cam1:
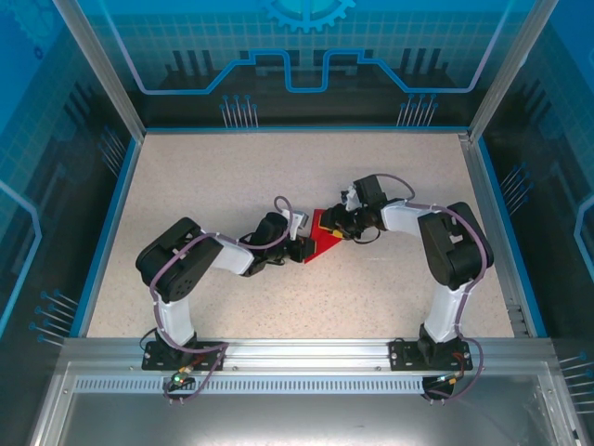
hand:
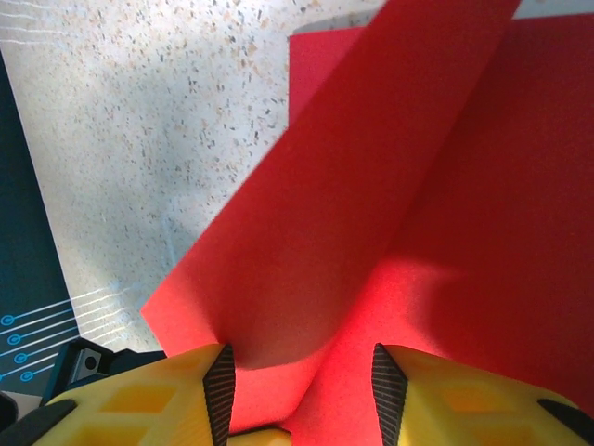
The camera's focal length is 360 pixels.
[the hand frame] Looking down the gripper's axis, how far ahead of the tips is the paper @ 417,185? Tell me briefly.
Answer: The paper @ 417,185 is 14 mm ahead.
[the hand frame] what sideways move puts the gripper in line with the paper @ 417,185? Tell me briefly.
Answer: Probably 27 mm to the right.
